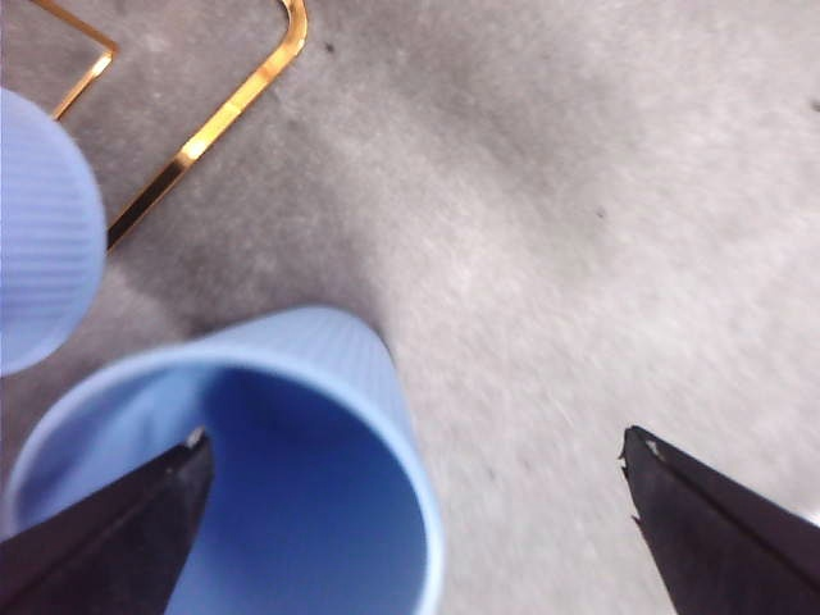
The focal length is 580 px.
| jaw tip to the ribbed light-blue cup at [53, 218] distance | 11.1 cm |
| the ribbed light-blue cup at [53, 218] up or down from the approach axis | up |
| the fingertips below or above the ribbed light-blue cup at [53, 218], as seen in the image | below |
